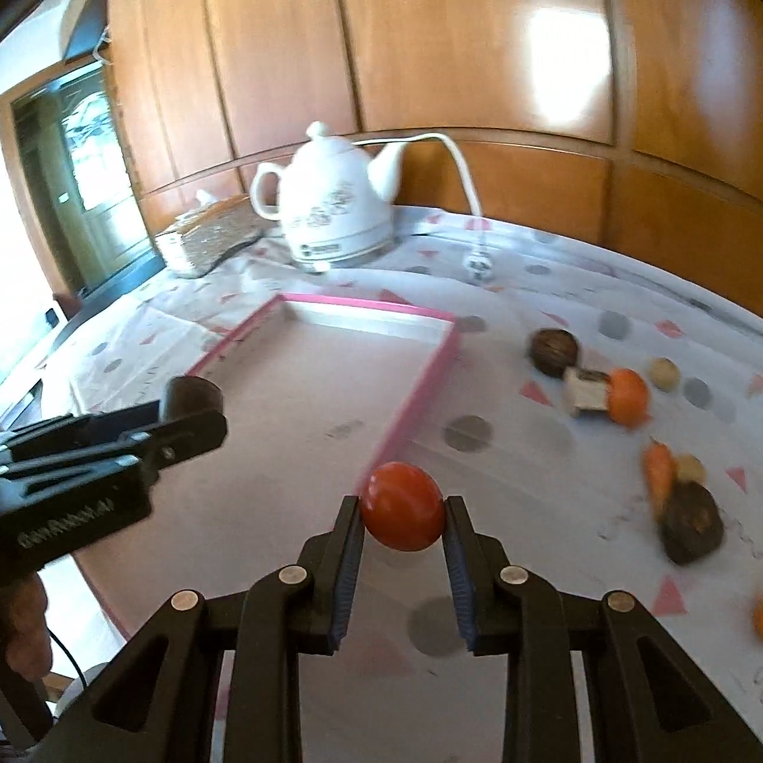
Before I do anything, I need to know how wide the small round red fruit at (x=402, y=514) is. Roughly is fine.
around 3 centimetres

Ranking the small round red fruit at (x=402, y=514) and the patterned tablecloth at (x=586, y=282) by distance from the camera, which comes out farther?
the patterned tablecloth

